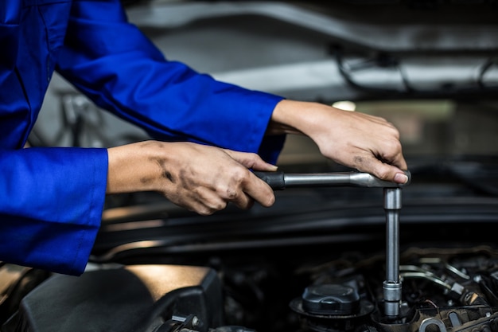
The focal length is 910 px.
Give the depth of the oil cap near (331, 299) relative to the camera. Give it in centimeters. 112.5 centimeters.
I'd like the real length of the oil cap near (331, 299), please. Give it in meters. 0.070 meters.
